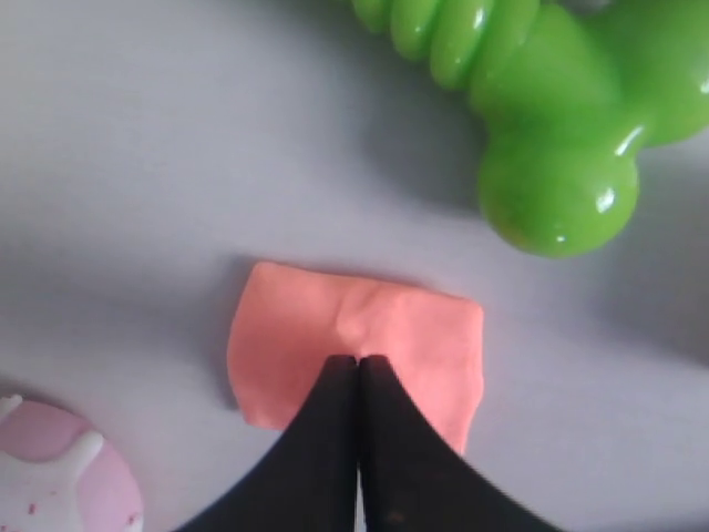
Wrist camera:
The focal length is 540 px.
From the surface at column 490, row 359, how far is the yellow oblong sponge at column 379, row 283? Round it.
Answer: I'd need a view that shows the yellow oblong sponge, and this one doesn't.
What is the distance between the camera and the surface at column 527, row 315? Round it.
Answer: 14 cm.
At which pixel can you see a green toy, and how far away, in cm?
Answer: column 533, row 112, 10 cm
